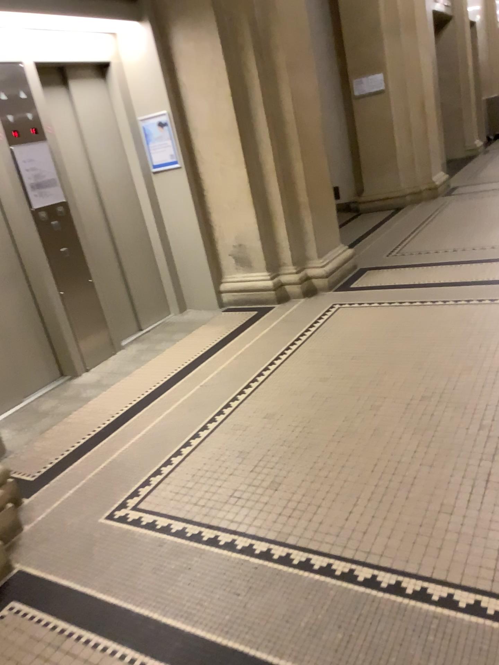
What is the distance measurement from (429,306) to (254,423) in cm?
176

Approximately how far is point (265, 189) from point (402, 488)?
10.3 ft

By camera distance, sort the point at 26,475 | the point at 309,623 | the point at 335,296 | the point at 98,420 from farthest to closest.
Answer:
the point at 335,296 → the point at 98,420 → the point at 26,475 → the point at 309,623

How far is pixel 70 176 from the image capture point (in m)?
4.22

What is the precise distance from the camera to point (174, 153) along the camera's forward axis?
15.3 feet

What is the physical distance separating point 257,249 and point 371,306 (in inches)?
46.5

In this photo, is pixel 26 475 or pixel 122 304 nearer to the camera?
pixel 26 475

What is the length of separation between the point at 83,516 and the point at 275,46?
148 inches

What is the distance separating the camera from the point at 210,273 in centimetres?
496

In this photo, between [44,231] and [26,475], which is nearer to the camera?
[26,475]

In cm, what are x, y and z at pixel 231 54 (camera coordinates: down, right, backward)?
(-212, -13, -428)

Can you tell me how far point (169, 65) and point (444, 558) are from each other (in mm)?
4152

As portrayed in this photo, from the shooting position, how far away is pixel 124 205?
4750mm

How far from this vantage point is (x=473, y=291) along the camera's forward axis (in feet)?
13.2

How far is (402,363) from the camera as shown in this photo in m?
3.16

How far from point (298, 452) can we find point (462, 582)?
99cm

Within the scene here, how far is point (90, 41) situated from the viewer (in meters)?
4.24

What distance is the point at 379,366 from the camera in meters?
3.19

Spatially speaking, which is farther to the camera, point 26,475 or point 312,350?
point 312,350

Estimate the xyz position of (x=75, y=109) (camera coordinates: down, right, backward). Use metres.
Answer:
(-1.70, -1.36, -4.30)

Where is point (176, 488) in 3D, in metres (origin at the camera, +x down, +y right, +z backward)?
(0.74, -0.32, -2.48)

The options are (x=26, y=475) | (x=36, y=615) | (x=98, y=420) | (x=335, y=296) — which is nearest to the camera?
(x=36, y=615)

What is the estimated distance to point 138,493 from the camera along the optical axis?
8.19 ft
